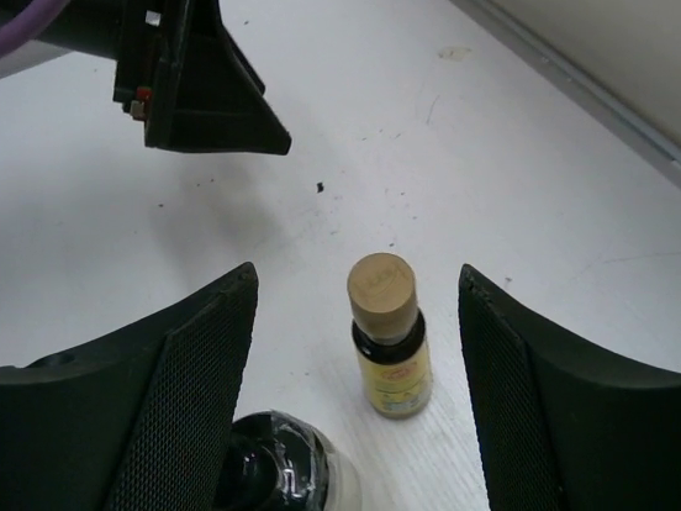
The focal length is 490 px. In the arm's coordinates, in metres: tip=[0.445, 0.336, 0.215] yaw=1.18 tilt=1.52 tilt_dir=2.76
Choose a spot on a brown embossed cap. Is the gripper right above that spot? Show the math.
Brown embossed cap: pixel (380, 285)
Where the gripper would land: (390, 429)
Gap right in the image ~ 0.004 m
Gap up in the image ~ 0.020 m
Image right, in the arm's axes = (cos(yaw), sin(yaw)) = (cos(1.18), sin(1.18)) = (0.381, 0.925)
Image up, in the arm's axes = (-sin(yaw), cos(yaw)) = (-0.925, 0.381)
Move = gap right * image right + gap up * image up = 0.004 * (0.381, 0.925) + 0.020 * (-0.925, 0.381) = (-0.017, 0.011) m
Goal = tip + move = (0.445, 0.336) + (-0.017, 0.011) = (0.428, 0.347) m
Length of the move = sqrt((-0.017)**2 + 0.011**2) = 0.02025 m
Lined up (within 0.02 m)? 0.02025 >= 0.02, so no
